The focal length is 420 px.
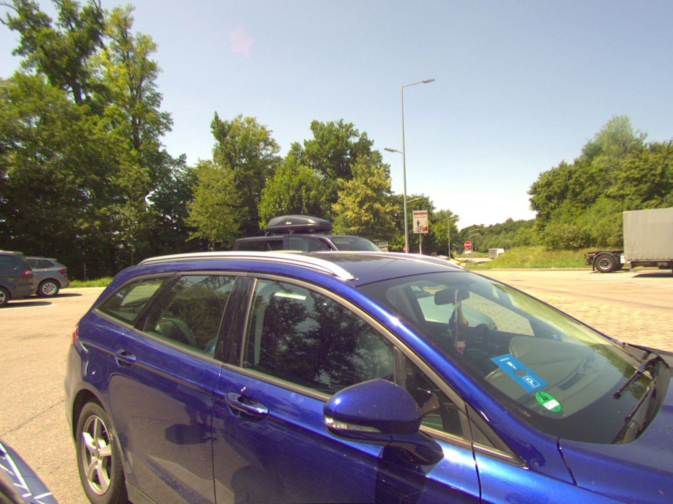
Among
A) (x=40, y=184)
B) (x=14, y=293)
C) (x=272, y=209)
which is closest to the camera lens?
(x=14, y=293)

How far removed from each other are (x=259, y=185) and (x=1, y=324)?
42.1 meters

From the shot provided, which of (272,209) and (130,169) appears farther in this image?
(272,209)

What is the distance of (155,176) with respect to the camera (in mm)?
36135

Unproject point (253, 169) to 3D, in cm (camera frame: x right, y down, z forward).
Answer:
(-1021, -991, 5203)

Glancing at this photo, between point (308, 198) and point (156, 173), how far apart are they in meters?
13.2

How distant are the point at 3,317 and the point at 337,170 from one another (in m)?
63.3

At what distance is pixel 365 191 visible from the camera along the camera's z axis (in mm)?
23664

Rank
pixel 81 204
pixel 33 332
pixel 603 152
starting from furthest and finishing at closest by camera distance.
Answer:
pixel 603 152, pixel 81 204, pixel 33 332

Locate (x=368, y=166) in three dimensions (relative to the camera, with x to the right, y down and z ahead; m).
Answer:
(1.91, -4.95, 24.78)

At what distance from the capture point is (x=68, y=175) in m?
25.8

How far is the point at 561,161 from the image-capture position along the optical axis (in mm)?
47521

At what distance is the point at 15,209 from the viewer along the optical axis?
24617mm

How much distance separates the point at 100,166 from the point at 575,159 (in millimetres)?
48774

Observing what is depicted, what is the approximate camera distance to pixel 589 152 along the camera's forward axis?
158ft

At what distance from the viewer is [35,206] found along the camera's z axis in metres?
24.9

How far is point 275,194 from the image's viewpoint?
1427 inches

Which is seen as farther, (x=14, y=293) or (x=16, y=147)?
(x=16, y=147)

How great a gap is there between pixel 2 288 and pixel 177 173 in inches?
1250

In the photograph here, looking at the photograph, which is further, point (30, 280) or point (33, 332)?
point (30, 280)

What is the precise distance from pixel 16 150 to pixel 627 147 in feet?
167

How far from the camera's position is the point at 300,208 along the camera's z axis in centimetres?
3481

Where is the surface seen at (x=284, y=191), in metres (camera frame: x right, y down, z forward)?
(-4.33, -4.95, 35.53)
